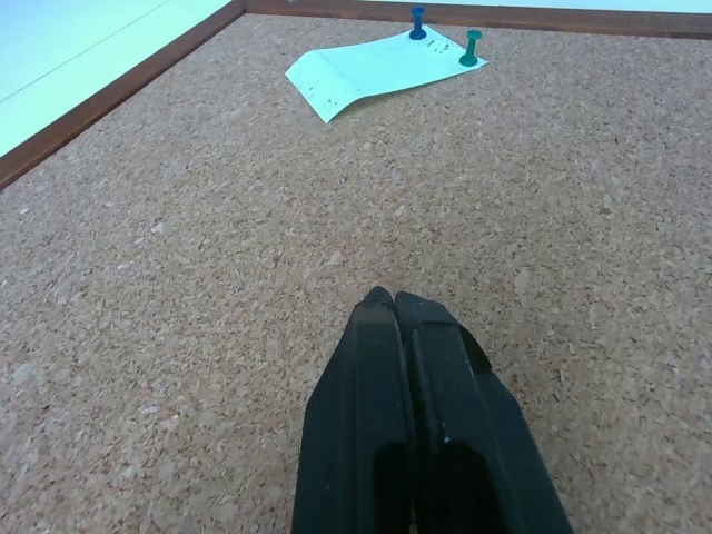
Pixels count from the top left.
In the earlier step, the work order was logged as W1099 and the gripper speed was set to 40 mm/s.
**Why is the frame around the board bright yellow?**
The frame isn't yellow; it is brown.

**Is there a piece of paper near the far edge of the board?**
Yes, there is.

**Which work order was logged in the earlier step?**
Work order W1099

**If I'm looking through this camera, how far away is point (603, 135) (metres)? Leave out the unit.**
0.143

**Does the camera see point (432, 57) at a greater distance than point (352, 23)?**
no

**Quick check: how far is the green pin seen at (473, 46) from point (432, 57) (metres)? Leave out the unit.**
0.018

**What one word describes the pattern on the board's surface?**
Speckled

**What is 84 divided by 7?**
84 divided by 7 is 12.

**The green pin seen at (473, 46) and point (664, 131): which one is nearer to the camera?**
point (664, 131)

